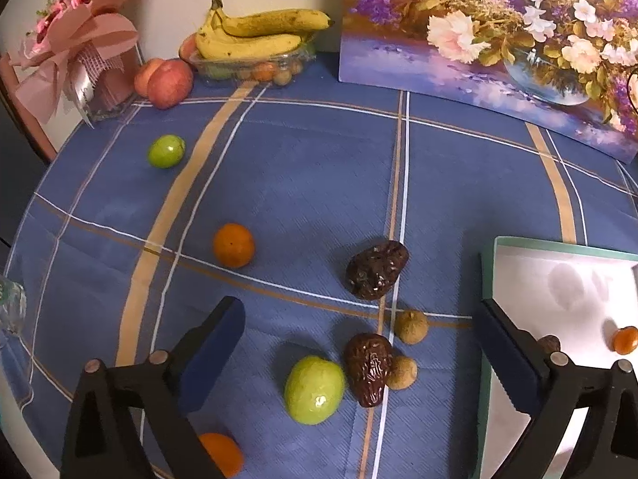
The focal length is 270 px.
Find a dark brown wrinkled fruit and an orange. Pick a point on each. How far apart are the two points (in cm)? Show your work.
Dark brown wrinkled fruit: at (372, 271), depth ≈ 19.2 cm
Orange: at (233, 243), depth ≈ 20.1 cm
Offset across the image ≈ 11.0 cm
Depth offset = 20.1 - 19.2 = 0.9 cm
Straight-line distance = √(offset across the image² + depth offset²) = √(11.0² + 0.9²) = 11.0 cm
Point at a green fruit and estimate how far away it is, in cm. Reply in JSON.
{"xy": [315, 384], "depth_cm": 14.8}
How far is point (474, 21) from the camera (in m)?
0.261
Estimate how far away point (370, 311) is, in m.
0.206
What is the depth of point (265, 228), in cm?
23.5
